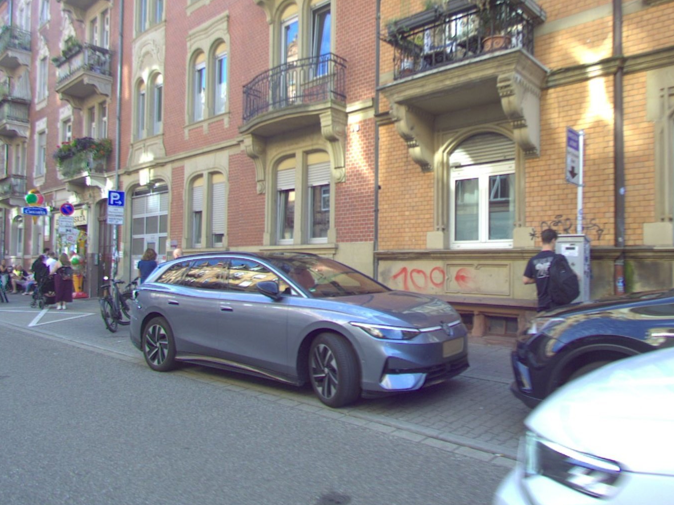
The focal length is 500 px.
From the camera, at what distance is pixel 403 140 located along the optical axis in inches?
367

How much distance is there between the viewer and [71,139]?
21.6m

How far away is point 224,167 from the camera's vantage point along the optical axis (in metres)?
13.6

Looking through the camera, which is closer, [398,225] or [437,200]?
[437,200]

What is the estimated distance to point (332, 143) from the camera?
34.2 feet

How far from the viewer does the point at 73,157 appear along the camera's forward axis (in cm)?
1896

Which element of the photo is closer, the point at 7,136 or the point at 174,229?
the point at 174,229

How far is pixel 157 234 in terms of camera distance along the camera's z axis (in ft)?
54.6

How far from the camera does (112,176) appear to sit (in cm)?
1841

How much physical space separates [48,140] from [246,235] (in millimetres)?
16112

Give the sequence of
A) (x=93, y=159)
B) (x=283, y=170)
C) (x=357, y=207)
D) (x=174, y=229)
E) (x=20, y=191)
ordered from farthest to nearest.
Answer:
(x=20, y=191), (x=93, y=159), (x=174, y=229), (x=283, y=170), (x=357, y=207)

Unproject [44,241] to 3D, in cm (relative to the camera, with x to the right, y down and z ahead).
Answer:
(-1317, -47, 2341)

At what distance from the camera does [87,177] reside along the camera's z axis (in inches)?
729

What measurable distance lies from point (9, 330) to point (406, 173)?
9.32 metres

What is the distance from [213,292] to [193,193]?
31.8 ft

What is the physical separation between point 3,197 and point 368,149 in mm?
23630

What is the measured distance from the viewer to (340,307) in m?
4.79

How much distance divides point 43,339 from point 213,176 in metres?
6.07

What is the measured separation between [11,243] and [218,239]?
18.3 m

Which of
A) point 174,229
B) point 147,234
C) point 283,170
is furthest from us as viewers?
point 147,234

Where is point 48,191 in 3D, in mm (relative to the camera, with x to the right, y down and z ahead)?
(-12880, -2645, 23169)

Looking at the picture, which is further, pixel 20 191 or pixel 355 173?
pixel 20 191

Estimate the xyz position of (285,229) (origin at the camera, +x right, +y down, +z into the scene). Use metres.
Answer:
(-1.27, -0.57, 12.54)
